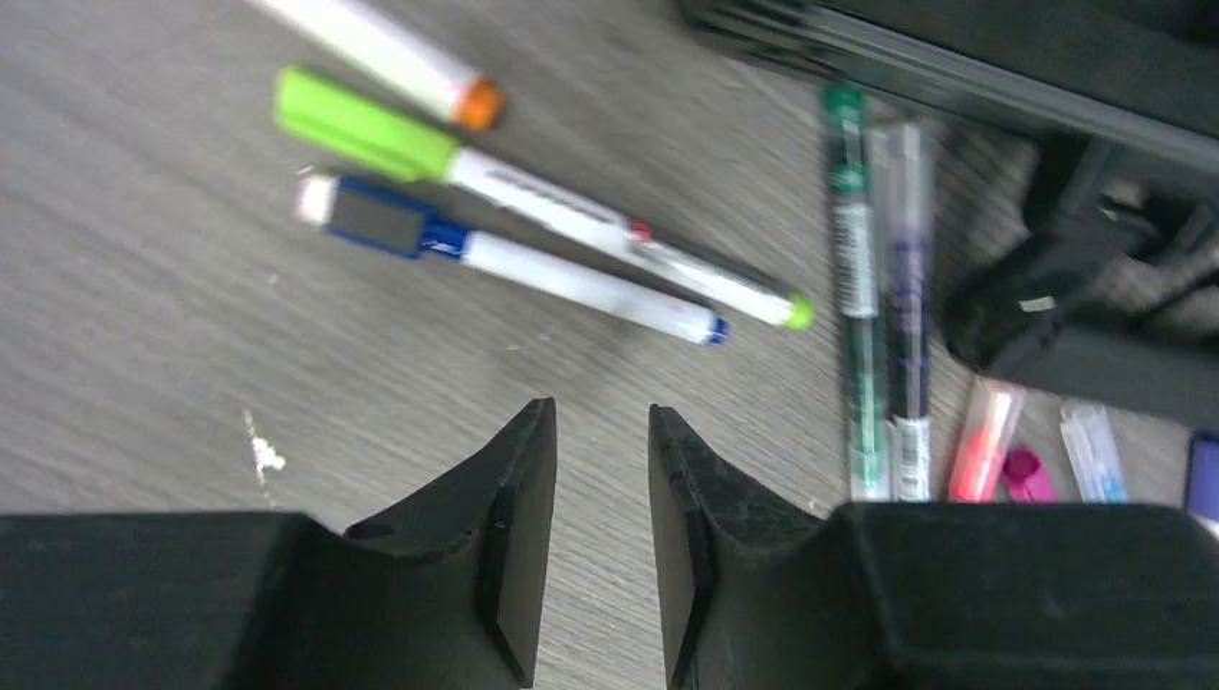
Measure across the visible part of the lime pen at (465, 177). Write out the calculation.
True size ≈ 13.9 cm
Opposite edges: (278, 92), (799, 329)
Size in the image = sqrt((799 - 278)^2 + (329 - 92)^2) = 572 px
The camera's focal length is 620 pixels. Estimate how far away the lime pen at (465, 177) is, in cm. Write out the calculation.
Depth = focal length * true size / size in the image = 620 * 13.9 / 572 = 15.1 cm
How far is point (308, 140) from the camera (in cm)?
15.0
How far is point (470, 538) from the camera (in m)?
0.068
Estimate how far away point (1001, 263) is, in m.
0.145
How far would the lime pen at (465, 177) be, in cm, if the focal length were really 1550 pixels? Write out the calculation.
Depth = focal length * true size / size in the image = 1550 * 13.9 / 572 = 37.7 cm
